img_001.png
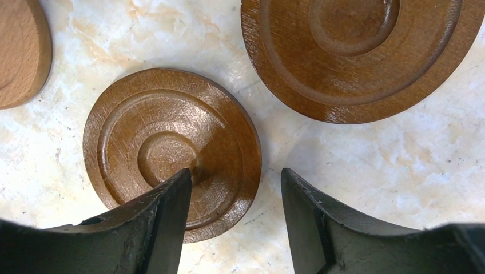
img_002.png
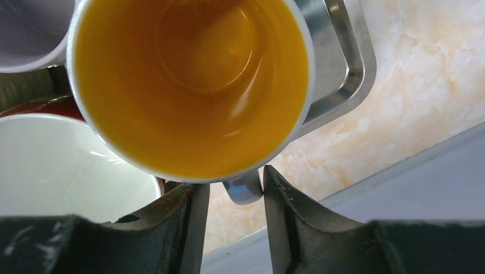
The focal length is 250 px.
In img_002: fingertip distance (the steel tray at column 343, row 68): 0.136 meters
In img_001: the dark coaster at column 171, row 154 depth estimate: 0.150 meters
